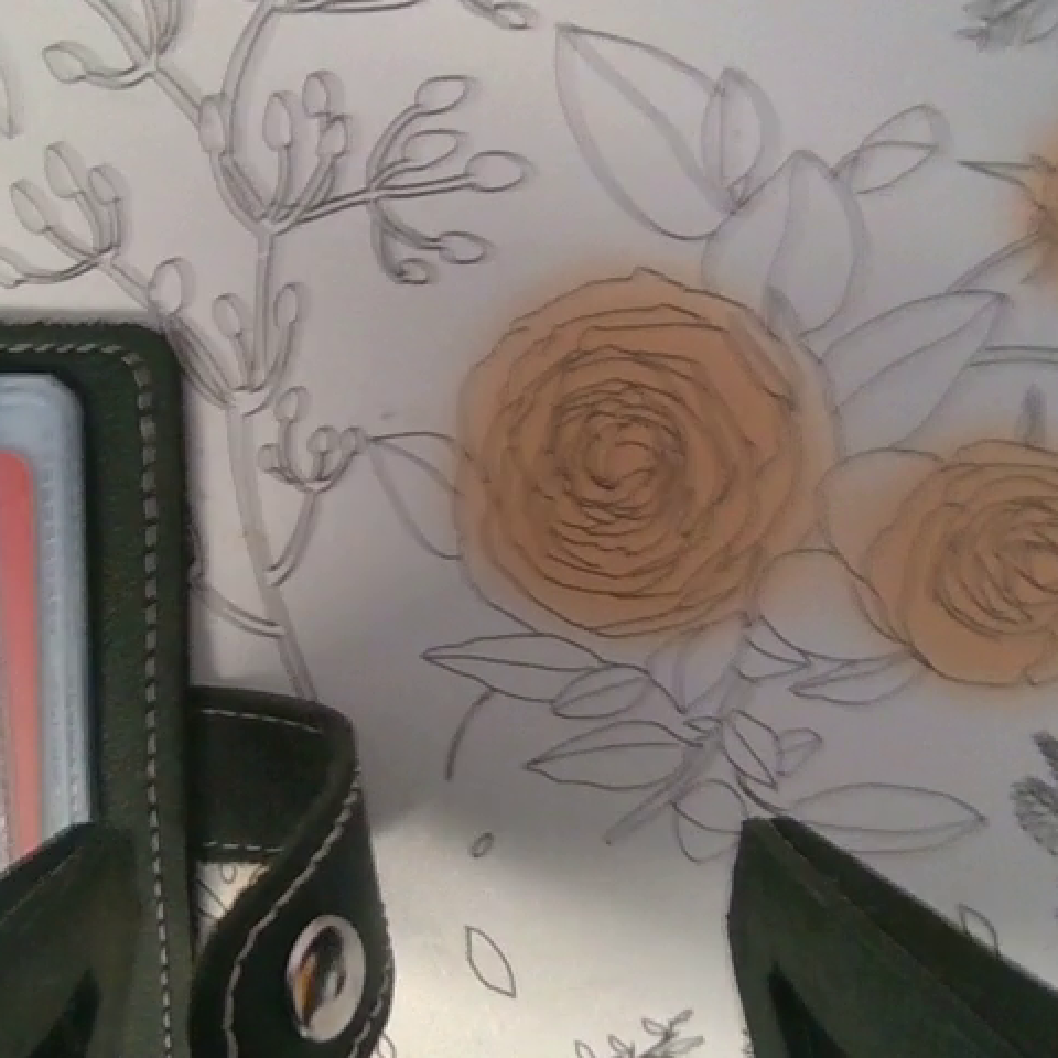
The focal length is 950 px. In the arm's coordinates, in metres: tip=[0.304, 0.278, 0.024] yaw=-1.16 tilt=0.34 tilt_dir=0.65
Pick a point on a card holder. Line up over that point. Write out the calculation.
Card holder: at (190, 772)
Spot straight below the gripper: (456, 816)
Offset right in the image ≈ -0.030 m
Offset up in the image ≈ 0.006 m
Image right, in the arm's axes = (cos(yaw), sin(yaw)) = (cos(-1.16), sin(-1.16)) = (0.399, -0.917)
Image up, in the arm's axes = (-sin(yaw), cos(yaw)) = (0.917, 0.399)
Move = offset right * image right + offset up * image up = -0.030 * (0.399, -0.917) + 0.006 * (0.917, 0.399) = (-0.006, 0.030) m
Goal = tip + move = (0.304, 0.278) + (-0.006, 0.030) = (0.298, 0.308) m
Length of the move = sqrt((-0.006)^2 + 0.030^2) = 0.031 m
Lined up before the move (within 0.02 m)? 0.031 >= 0.02, so no
